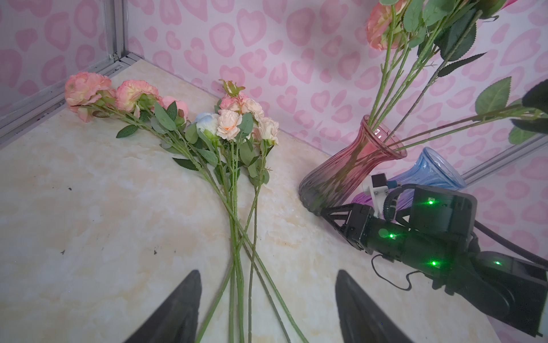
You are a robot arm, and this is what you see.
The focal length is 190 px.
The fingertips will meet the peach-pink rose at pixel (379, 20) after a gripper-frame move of 18 cm right, 15 cm up and 30 cm forward.
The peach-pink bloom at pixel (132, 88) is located 40 cm from the end effector's fingertips.
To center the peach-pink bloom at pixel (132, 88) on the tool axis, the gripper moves 24 cm left and 6 cm up.
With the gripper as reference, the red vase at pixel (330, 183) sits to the right.
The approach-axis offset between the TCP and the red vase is 29 cm.
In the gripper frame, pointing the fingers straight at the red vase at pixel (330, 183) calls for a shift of 14 cm right and 12 cm down.
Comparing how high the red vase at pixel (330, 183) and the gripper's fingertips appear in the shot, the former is higher.
